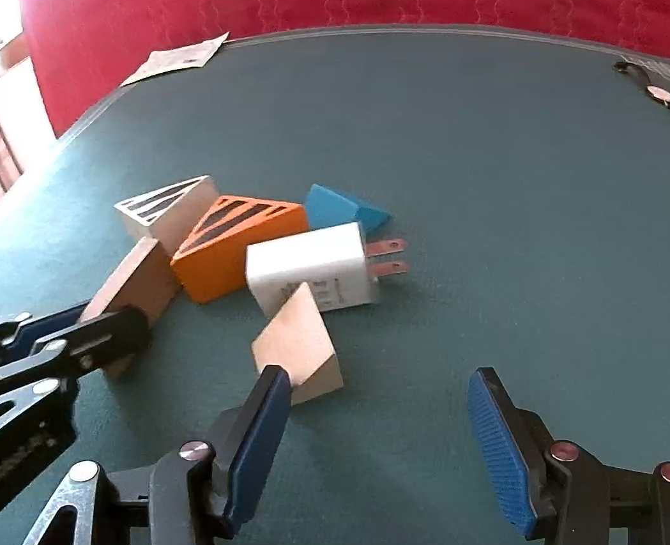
Operator: Which of the spot at [289, 371] and the spot at [320, 524] is at the greater distance from the camera?
Robot: spot at [289, 371]
Operator: Which of the spot at [609, 121] and the spot at [173, 45] is at the greater distance from the camera?
Robot: spot at [173, 45]
Operator: Which of the spot at [578, 125] and the spot at [590, 11] is at the greater distance from the camera?
Robot: spot at [590, 11]
Operator: How far back from the lens is the spot at [243, 110] in cm? Just the number.
Robot: 30
Operator: How far off is the spot at [578, 125] from the spot at [590, 11] in cm? Just the number.
Robot: 29
